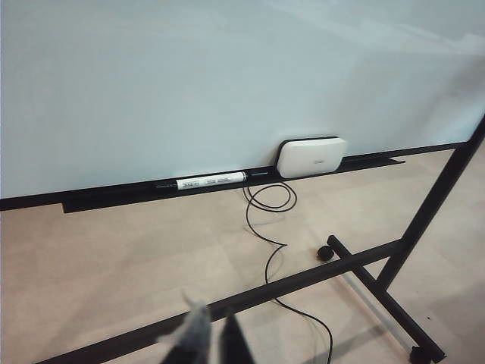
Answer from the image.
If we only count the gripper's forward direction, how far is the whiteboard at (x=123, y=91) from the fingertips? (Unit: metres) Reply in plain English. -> The along-axis distance from the fingertips to the whiteboard at (x=123, y=91) works out to 0.314 metres.
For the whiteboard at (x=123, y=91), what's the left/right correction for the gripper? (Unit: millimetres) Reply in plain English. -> The arm's lateral step to align the jaws with the whiteboard at (x=123, y=91) is 131 millimetres left.
